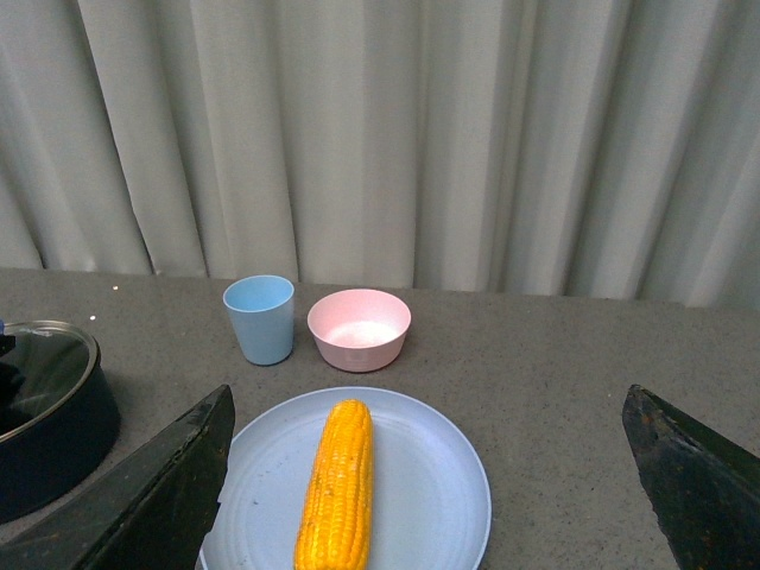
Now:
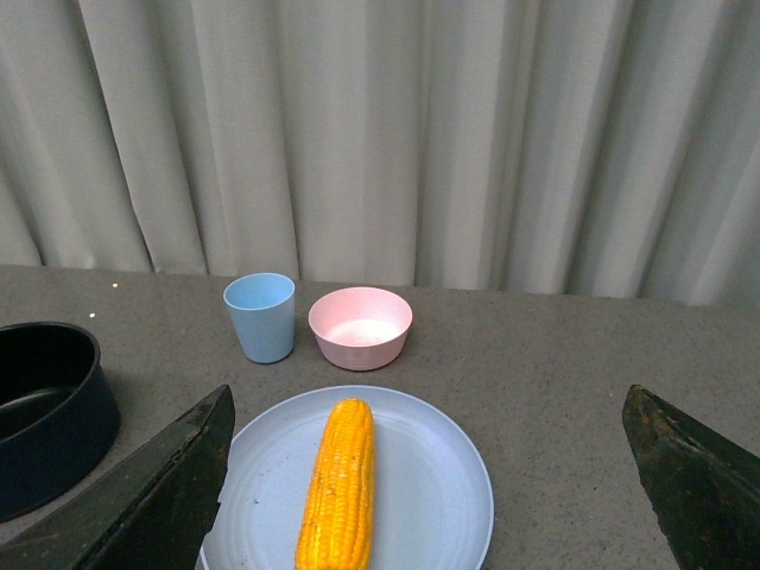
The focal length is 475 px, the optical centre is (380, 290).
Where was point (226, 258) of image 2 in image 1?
[225, 260]
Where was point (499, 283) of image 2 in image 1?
[498, 284]
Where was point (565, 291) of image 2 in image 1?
[564, 292]
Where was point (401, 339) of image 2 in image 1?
[400, 340]
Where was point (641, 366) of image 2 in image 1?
[639, 367]
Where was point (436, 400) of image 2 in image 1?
[434, 401]
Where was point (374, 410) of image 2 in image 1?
[373, 411]
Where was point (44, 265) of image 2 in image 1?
[45, 268]
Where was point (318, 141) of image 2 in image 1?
[317, 144]
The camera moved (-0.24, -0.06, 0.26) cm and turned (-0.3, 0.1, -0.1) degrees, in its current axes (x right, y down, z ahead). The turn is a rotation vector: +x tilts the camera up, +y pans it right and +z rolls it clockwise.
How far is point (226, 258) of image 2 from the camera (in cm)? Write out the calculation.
Match in image 1: (225, 260)
Lens distortion: small
Corrected for the turn = (225, 260) rotated by (0.3, -0.1, 0.1) degrees = (224, 257)
Parallax in x = 224 - 226 = -2 px, too small to triangulate
Estimated depth ≈ 72.5 cm
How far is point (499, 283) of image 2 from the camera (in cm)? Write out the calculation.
Match in image 1: (498, 284)
Lens distortion: small
Corrected for the turn = (498, 284) rotated by (0.3, -0.1, 0.1) degrees = (497, 282)
Parallax in x = 497 - 499 = -2 px, too small to triangulate
Estimated depth ≈ 73.5 cm
